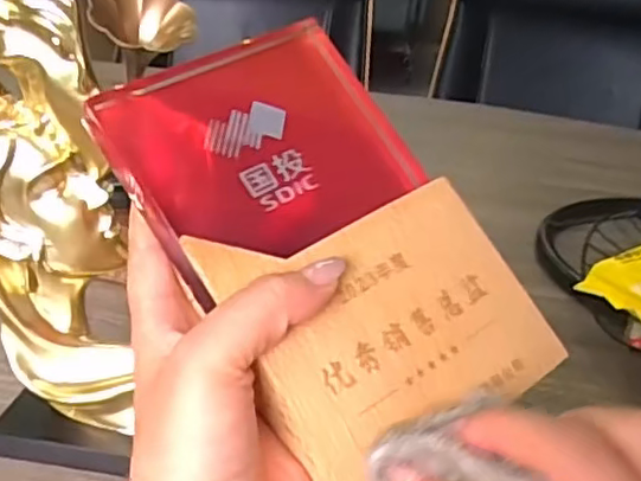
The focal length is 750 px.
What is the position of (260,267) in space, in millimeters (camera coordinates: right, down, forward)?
(-23, 10, 286)

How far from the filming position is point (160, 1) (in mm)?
591

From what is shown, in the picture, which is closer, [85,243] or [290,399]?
[290,399]

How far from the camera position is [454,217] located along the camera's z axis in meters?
0.321

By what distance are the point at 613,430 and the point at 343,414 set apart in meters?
0.093

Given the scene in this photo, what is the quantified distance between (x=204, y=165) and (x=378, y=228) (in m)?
0.082

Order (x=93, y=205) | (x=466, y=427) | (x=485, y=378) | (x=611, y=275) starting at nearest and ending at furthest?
(x=466, y=427) → (x=485, y=378) → (x=93, y=205) → (x=611, y=275)

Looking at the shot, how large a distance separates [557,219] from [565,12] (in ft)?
3.175

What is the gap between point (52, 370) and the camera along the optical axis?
0.390 meters

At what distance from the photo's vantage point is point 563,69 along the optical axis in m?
1.551

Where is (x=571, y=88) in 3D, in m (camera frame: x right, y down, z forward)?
(0.523, -0.317, 1.565)

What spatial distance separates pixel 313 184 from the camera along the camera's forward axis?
331mm

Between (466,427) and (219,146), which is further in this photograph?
(219,146)

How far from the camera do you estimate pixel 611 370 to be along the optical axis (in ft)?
1.644

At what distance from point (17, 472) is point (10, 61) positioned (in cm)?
20.9

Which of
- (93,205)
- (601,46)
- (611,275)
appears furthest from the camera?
(601,46)

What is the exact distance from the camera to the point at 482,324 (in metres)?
0.309

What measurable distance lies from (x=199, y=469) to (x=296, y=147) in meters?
0.151

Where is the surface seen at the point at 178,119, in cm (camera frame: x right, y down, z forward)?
(-6.2, -5.3, 32.8)

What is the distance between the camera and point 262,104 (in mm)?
338

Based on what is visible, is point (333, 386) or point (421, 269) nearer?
point (333, 386)

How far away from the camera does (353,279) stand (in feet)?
0.976

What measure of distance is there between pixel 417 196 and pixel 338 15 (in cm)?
126.6
